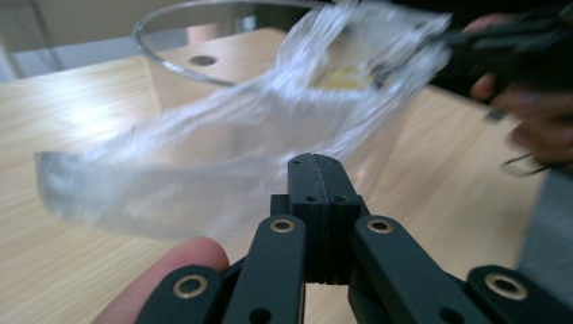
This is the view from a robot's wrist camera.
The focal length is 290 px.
**Judging from the image, how far is point column 39, row 235 from point column 504, row 84? (in centimeters)**
36.6

**How much distance separates the camera from point column 391, row 204? (in centimeters)**
28.9

**How far does the camera sit from point column 418, row 73? (in centimeters)**
18.7

**In this photo, does point column 39, row 235 lie less than 40 centimeters from the point the shot was taken from?**
yep

**Estimate depth: point column 73, row 119. (in centimeters)**
35.2

**between point column 53, row 64 and point column 504, row 84 which is further from camera**
point column 53, row 64

**What's the depth of point column 527, row 18 in this frame? (in centimeters)**
19.9

